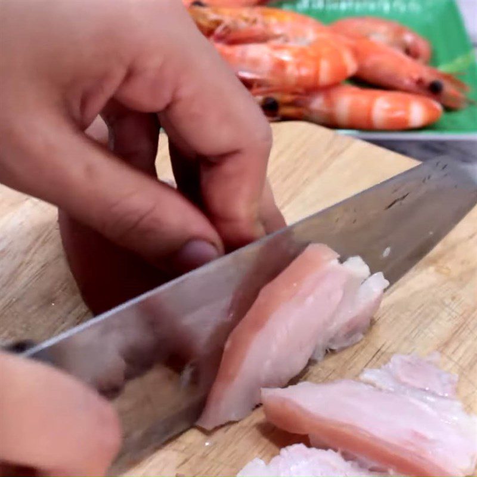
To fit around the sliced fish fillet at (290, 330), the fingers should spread 2.5 cm.
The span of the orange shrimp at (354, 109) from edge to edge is 2.0 cm.
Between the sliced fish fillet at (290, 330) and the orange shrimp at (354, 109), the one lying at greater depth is the orange shrimp.
